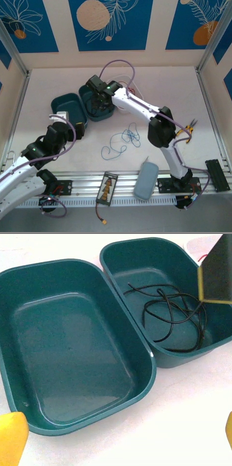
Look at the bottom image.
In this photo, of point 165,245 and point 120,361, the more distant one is point 165,245.
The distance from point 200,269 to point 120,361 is 17 cm.
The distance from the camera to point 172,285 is 39 cm.
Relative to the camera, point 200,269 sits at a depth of 18 cm.
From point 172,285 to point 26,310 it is 28 cm.
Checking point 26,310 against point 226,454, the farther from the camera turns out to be point 26,310.
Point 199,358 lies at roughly 32 cm from the camera.
